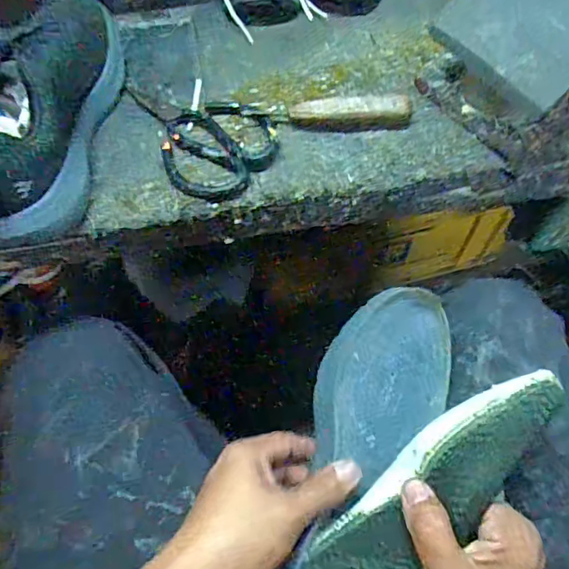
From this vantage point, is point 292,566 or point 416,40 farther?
point 416,40

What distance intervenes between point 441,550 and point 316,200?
0.934 feet

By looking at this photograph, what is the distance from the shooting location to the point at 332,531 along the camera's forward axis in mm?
360

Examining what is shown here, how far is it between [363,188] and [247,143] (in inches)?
4.35

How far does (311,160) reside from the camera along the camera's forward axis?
18.88 inches

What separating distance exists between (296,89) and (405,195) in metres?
0.148

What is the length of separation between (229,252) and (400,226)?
0.500ft

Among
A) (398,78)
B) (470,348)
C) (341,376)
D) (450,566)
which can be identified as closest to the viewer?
(450,566)

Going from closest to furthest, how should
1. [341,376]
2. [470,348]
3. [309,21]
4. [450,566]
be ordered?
[450,566] < [341,376] < [470,348] < [309,21]

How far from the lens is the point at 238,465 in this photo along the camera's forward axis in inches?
13.96

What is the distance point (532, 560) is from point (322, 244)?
27.8 centimetres

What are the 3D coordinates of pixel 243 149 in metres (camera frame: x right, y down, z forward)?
(-0.037, -0.120, 0.483)

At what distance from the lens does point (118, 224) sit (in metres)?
0.472

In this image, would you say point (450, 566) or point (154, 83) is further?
point (154, 83)

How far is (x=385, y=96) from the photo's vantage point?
1.582ft

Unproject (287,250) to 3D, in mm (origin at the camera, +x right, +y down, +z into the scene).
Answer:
(3, -30, 478)

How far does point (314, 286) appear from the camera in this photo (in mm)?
481

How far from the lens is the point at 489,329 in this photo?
46.1cm

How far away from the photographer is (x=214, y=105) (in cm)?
51.4

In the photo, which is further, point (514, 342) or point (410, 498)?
point (514, 342)

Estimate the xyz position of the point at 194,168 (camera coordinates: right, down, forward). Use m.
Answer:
(-0.080, -0.103, 0.485)

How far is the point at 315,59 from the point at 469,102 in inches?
6.21

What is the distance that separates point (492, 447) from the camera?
1.075 ft
